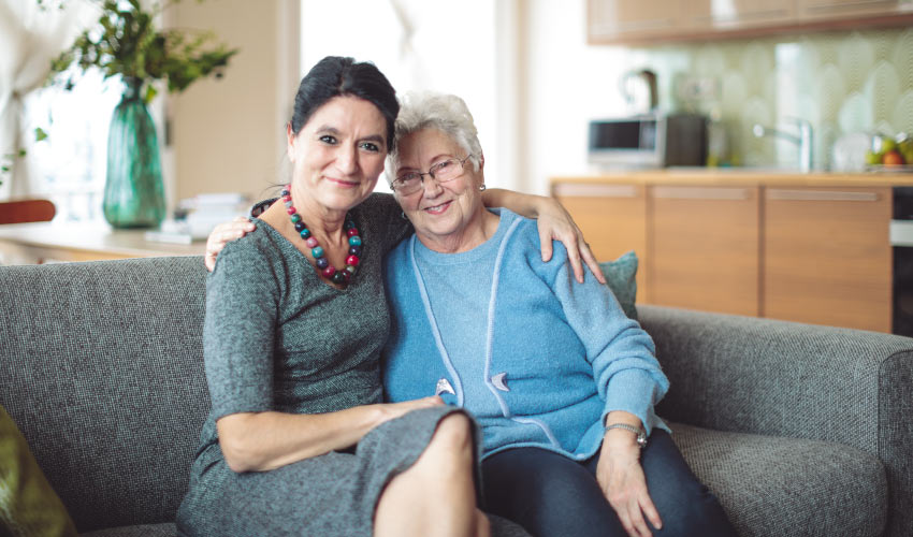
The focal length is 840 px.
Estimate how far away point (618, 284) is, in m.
1.996
